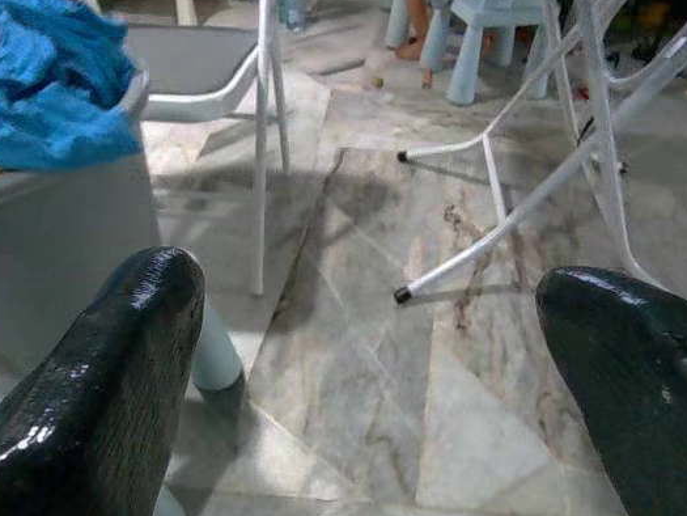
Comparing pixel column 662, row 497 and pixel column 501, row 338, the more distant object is pixel column 501, row 338.
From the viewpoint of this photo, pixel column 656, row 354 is 0.070 m away.
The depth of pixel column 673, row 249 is 1.213 m.
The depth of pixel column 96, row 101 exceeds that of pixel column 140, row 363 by 0.366 m.
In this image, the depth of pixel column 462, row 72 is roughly 1.636 m.
